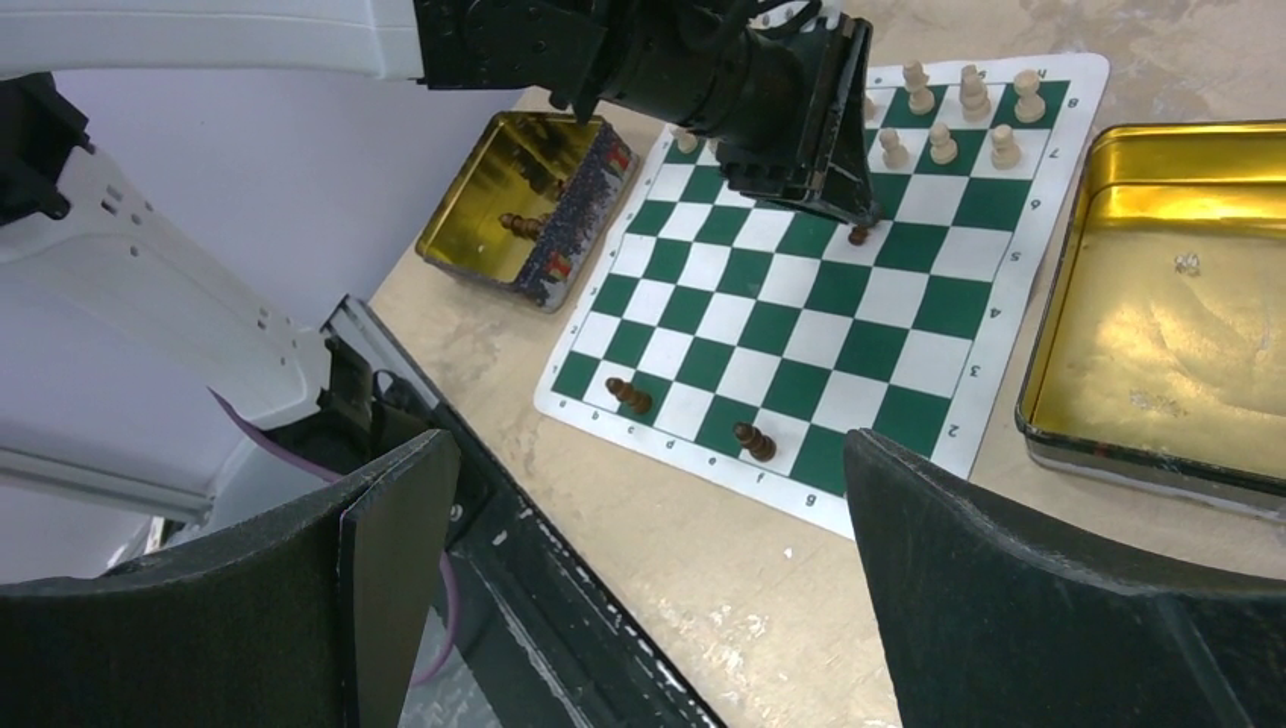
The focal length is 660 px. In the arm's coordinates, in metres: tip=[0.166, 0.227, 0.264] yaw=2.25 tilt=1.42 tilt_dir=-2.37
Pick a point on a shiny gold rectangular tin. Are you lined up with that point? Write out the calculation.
Shiny gold rectangular tin: pixel (1154, 387)
Where the gripper would land if lowered straight down: (914, 601)
Gap right in the picture ≈ 0.132 m
Gap up in the picture ≈ 0.089 m
Picture right, in the arm's axes = (cos(yaw), sin(yaw)) = (cos(2.25), sin(2.25)) = (-0.628, 0.778)
Picture up, in the arm's axes = (-sin(yaw), cos(yaw)) = (-0.778, -0.628)
Move = gap right × picture right + gap up × picture up = 0.132 × (-0.628, 0.778) + 0.089 × (-0.778, -0.628) = (-0.152, 0.047) m
Target = tip + move = (0.166, 0.227) + (-0.152, 0.047) = (0.014, 0.274) m
Length of the move = √((-0.152)² + 0.047²) = 0.159 m
Lined up (within 0.02 m)? 0.159 ≥ 0.02, so no
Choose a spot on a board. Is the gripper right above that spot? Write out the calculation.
Board: pixel (787, 329)
Where the gripper would land if lowered straight down: (914, 601)
Gap right in the picture ≈ -0.049 m
Gap up in the picture ≈ 0.181 m
Picture right, in the arm's axes = (cos(yaw), sin(yaw)) = (cos(2.25), sin(2.25)) = (-0.628, 0.778)
Picture up, in the arm's axes = (-sin(yaw), cos(yaw)) = (-0.778, -0.628)
Move = gap right × picture right + gap up × picture up = -0.049 × (-0.628, 0.778) + 0.181 × (-0.778, -0.628) = (-0.110, -0.152) m
Target = tip + move = (0.166, 0.227) + (-0.110, -0.152) = (0.056, 0.075) m
Length of the move = √((-0.110)² + (-0.152)²) = 0.188 m
Lined up (within 0.02 m)? 0.188 ≥ 0.02, so no
